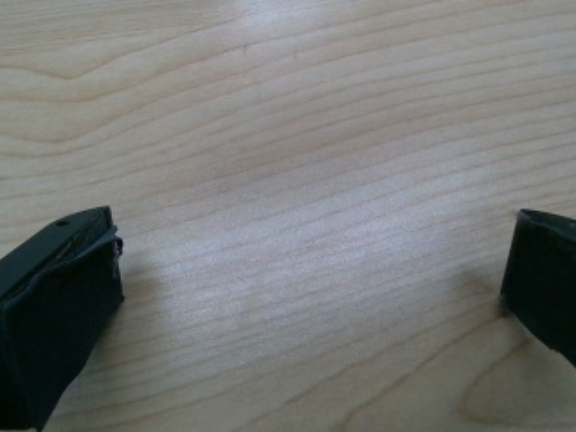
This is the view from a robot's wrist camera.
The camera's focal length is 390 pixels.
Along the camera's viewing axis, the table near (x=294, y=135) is 4.9 in out.
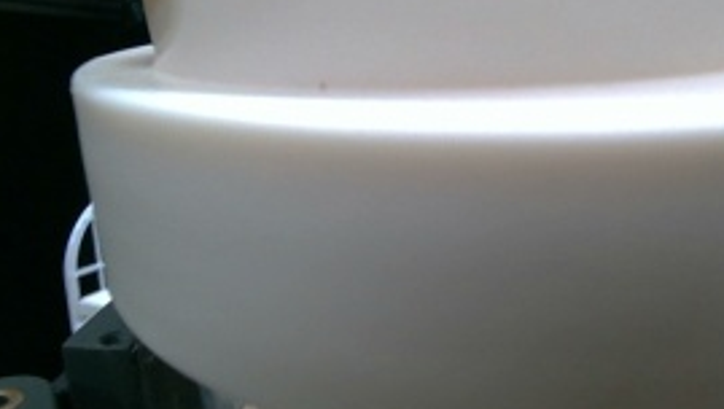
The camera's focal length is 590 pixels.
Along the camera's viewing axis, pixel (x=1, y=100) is 46.3 in out.
